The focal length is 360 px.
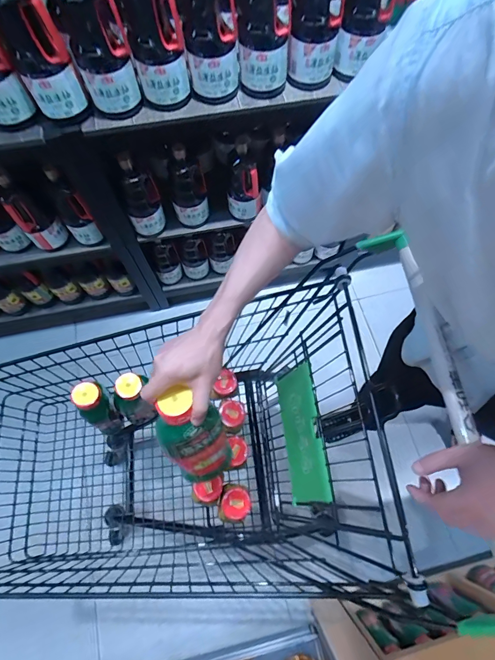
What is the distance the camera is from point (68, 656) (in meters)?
1.126

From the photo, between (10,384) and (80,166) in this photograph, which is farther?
(80,166)

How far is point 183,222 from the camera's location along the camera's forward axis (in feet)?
3.540

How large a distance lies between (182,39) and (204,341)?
641 mm

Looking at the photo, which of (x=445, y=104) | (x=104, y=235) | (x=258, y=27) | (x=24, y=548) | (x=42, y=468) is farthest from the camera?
(x=104, y=235)

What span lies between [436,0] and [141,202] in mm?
886

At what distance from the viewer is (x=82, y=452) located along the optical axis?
888mm

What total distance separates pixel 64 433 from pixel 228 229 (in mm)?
745

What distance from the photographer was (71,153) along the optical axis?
814 millimetres

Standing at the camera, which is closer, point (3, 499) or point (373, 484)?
point (373, 484)

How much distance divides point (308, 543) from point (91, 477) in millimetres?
533

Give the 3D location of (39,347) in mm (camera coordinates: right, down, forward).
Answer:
(-891, 81, 1562)

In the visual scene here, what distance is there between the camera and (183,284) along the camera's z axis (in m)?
1.408

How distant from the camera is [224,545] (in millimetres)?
794

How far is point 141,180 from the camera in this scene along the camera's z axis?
94.9cm

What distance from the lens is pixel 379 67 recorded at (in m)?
0.243

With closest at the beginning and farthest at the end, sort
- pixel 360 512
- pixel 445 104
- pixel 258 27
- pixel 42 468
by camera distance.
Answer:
pixel 445 104, pixel 360 512, pixel 258 27, pixel 42 468

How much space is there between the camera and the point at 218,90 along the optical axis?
0.761m

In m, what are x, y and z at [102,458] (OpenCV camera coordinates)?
(-0.359, 0.322, 0.890)

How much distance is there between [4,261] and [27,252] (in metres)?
0.073

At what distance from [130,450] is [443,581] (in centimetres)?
99.4

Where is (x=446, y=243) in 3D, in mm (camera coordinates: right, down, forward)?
(164, -70, 288)

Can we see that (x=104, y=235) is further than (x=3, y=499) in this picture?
Yes
